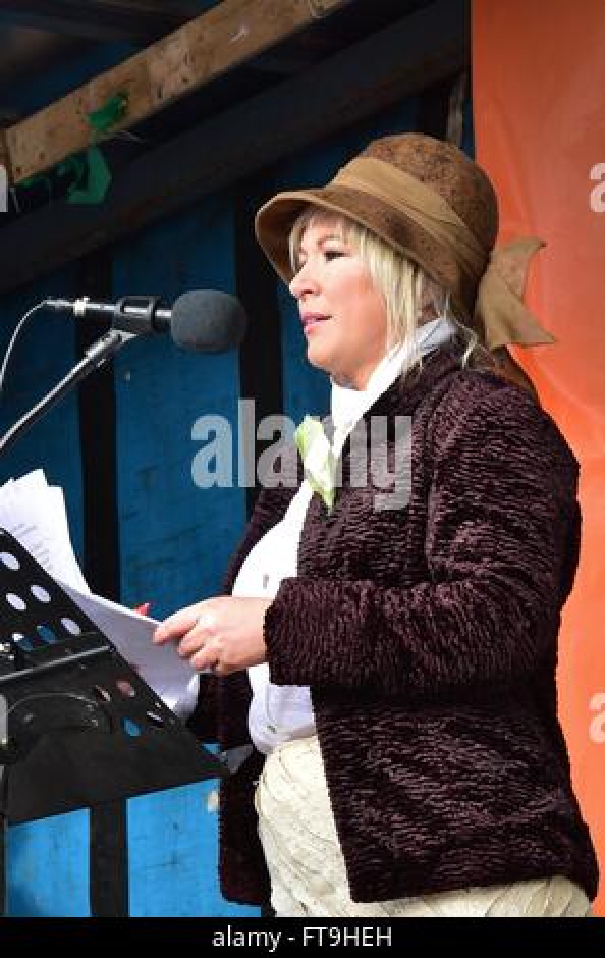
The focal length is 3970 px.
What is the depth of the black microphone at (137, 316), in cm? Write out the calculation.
Opposite edges: (45, 307), (244, 309)
Real span parallel to the image plane ≈ 26.3 cm
Apparent span = √((244 - 45)² + (309 - 307)²) = 199 px
Distance = focal length × real span / apparent span = 3970 × 26.3 / 199 = 524.7 cm
